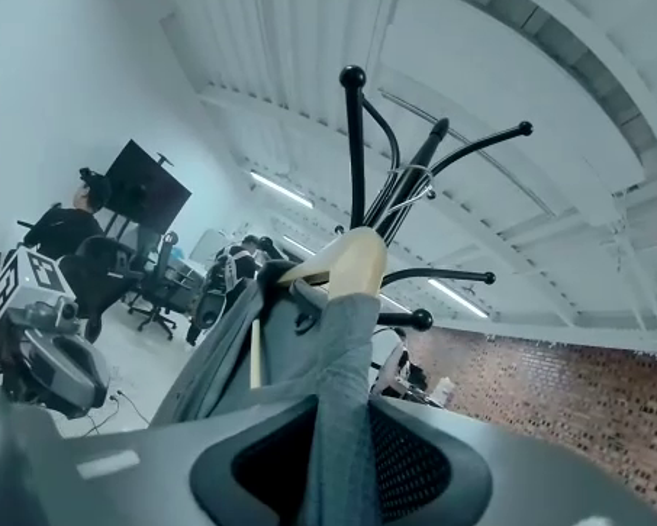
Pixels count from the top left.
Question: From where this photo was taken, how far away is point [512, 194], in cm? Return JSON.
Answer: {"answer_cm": 146.3}

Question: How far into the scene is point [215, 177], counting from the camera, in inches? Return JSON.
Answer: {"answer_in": 139.2}

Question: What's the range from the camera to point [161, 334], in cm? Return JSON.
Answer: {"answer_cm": 224.9}

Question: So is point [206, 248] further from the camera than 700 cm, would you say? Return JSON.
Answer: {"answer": false}

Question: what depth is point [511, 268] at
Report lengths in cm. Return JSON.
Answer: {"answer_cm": 193.9}

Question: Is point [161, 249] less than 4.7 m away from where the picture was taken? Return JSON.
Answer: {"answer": true}

